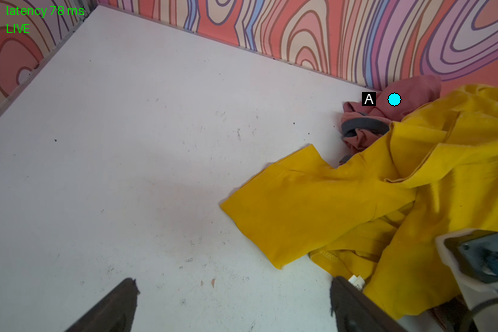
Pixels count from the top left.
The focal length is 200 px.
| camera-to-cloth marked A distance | 36.5 centimetres |
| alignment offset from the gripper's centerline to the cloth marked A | right 29.9 centimetres, up 4.1 centimetres |
